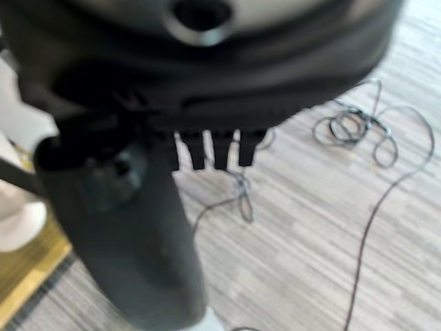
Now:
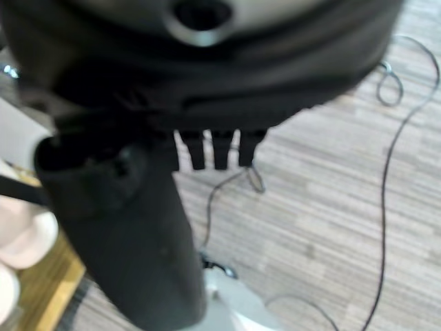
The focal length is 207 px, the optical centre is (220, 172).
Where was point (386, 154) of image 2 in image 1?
[371, 210]
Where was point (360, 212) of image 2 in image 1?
[337, 261]
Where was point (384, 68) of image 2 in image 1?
[385, 131]
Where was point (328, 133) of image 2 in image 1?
[322, 179]
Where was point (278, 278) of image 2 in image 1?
[248, 311]
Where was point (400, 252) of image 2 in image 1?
[367, 308]
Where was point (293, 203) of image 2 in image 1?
[276, 239]
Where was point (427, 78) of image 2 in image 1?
[422, 148]
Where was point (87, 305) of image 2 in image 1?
[52, 298]
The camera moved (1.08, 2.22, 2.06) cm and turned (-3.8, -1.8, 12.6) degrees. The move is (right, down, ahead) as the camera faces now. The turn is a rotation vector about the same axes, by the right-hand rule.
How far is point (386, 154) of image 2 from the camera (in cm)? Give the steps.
Same point in image 1: (371, 210)
Lens distortion: small
Without the rotation = (371, 210) rotated by (3.8, 1.8, -12.6) degrees = (384, 162)
Shift in y = 162 − 154 = 8 px, too small to triangulate
Depth by eye ≈ 55.8 cm
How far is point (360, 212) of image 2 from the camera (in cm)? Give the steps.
Same point in image 1: (337, 261)
Lens distortion: small
Without the rotation = (337, 261) rotated by (3.8, 1.8, -12.6) degrees = (358, 219)
Shift in y = 219 − 212 = 7 px, too small to triangulate
Depth by eye ≈ 51.9 cm
